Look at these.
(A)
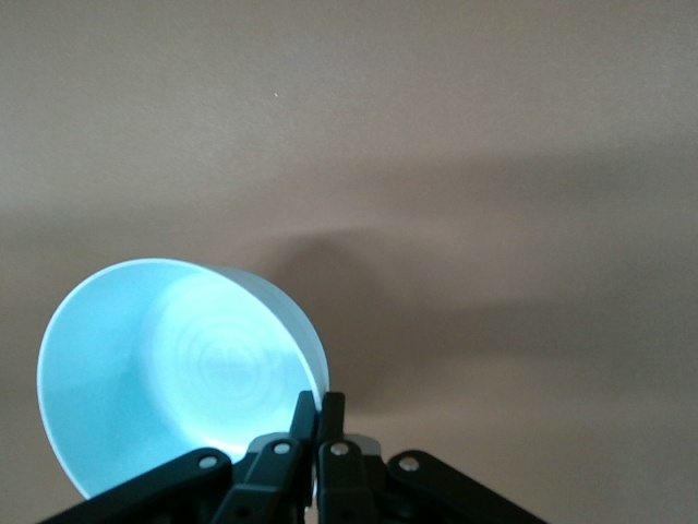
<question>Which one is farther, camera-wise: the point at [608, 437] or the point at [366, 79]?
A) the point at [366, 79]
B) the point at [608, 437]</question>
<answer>B</answer>
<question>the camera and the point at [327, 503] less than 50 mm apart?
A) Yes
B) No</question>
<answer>B</answer>
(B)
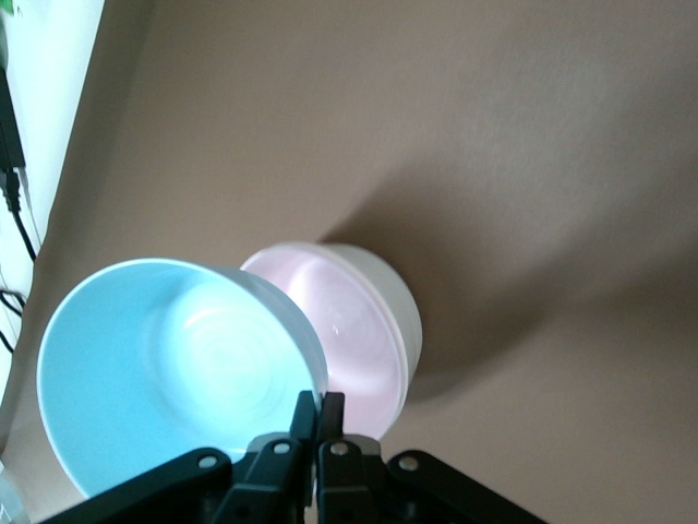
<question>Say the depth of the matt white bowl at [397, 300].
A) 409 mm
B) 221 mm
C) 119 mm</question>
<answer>B</answer>
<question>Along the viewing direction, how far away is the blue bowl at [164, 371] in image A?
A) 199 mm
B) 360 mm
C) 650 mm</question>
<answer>A</answer>
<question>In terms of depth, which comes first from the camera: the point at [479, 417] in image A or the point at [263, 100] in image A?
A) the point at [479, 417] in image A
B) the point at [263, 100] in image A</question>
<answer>B</answer>
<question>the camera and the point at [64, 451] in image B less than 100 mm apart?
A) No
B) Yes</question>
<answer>A</answer>
